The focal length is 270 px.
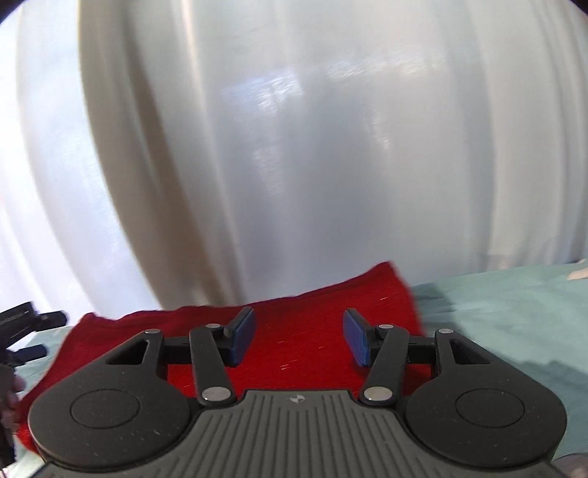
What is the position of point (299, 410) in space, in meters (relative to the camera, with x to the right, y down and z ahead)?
(0.000, 0.035, 0.051)

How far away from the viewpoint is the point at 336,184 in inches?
11.13

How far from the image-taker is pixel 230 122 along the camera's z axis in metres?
0.27

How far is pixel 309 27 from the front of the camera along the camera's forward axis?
20.8 centimetres

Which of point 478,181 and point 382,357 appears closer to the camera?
point 382,357

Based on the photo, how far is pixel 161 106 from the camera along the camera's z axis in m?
0.26

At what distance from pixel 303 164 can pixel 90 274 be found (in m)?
0.41

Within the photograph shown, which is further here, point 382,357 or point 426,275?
point 426,275

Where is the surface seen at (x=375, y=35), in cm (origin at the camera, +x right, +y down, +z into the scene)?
(7.4, -20.8, 20.3)

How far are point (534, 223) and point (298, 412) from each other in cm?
35.4

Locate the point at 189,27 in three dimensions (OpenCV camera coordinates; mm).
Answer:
(-124, -245, 213)

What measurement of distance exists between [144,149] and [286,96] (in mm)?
186

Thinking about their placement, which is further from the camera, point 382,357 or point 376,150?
point 376,150

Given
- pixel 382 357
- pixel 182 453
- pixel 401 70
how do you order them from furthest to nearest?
1. pixel 401 70
2. pixel 382 357
3. pixel 182 453

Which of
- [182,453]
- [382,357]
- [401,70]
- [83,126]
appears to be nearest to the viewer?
[182,453]

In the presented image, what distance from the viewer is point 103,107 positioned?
0.825 feet

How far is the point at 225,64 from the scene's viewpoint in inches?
9.24

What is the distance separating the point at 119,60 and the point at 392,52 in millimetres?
325

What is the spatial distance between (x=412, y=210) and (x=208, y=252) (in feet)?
0.83

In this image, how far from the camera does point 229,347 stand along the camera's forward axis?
88 millimetres

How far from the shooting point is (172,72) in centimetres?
24.1

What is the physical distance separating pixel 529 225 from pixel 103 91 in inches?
22.20

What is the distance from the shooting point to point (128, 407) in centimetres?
4.4
